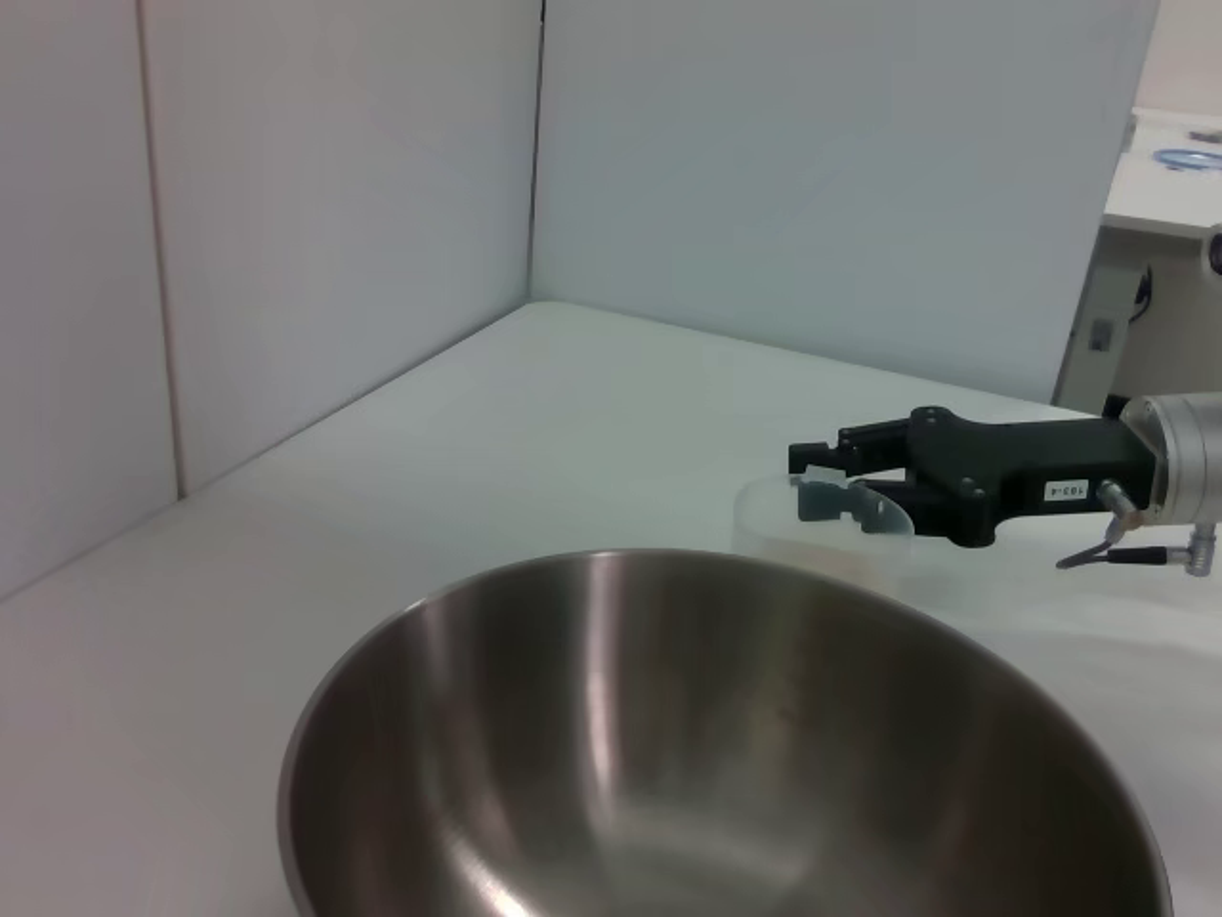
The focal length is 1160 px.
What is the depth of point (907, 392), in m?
0.805
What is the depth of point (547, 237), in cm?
90.5
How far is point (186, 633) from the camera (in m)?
0.492
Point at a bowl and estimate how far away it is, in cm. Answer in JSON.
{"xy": [726, 763], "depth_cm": 41.3}
